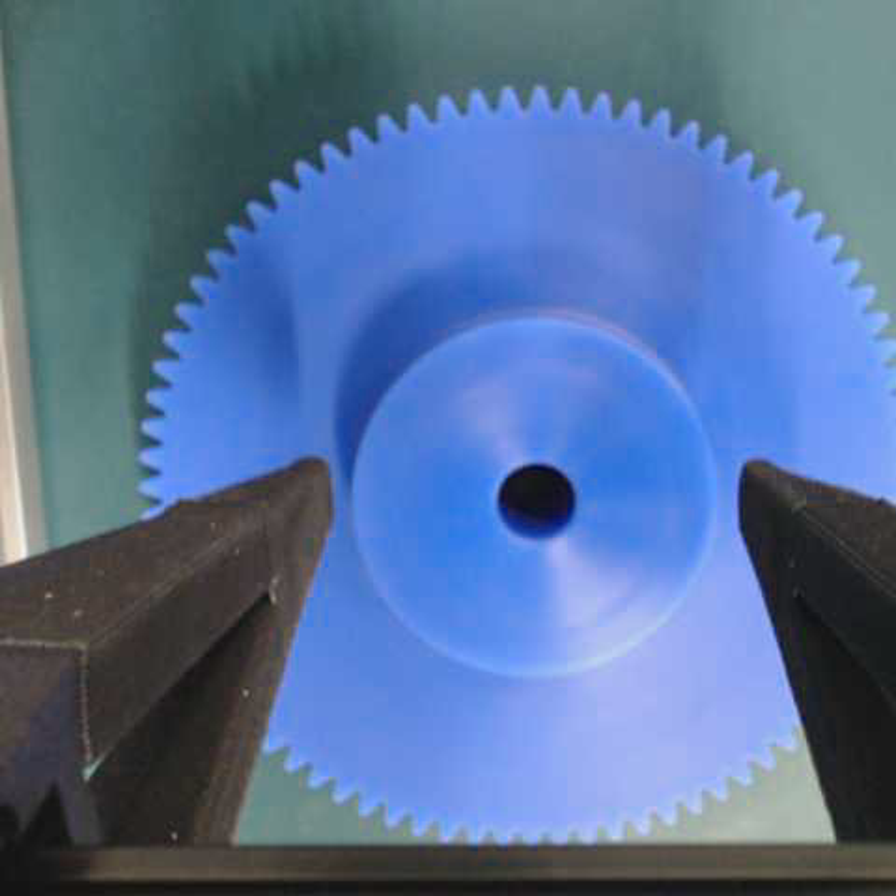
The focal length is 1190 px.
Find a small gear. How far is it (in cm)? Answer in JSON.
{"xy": [532, 467], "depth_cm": 18.2}
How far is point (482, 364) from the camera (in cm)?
17.5
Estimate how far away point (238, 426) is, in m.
0.180
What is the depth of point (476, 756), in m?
0.189
